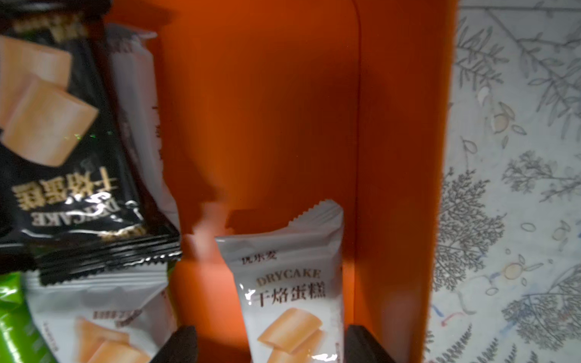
### What's the camera depth reading for the white packet at <289, 301>?
(A) 0.062 m
(B) 0.181 m
(C) 0.106 m
(C)

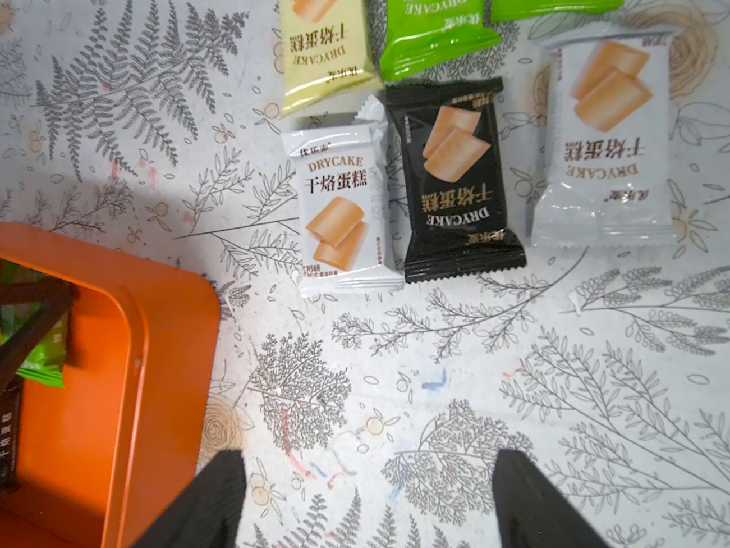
### What's the camera depth reading for the black packet at <4, 444>?
(A) 0.250 m
(B) 0.161 m
(A)

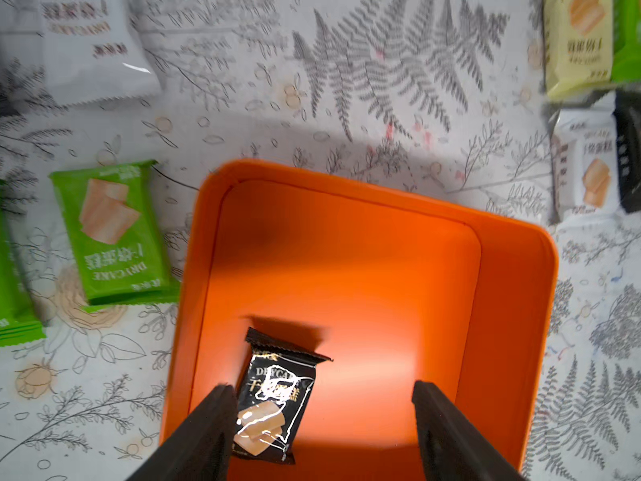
### What's the camera depth reading for the fern-printed worktop at <367, 83>?
(A) 0.525 m
(B) 0.178 m
(C) 0.306 m
(D) 0.104 m
(B)

